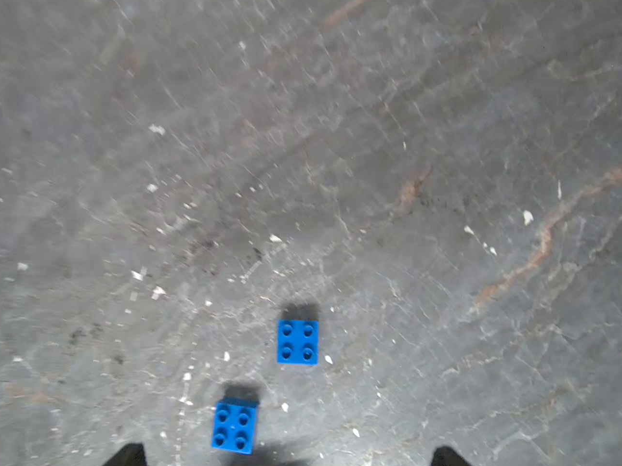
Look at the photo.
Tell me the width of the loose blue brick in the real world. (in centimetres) approximately 3.2 cm
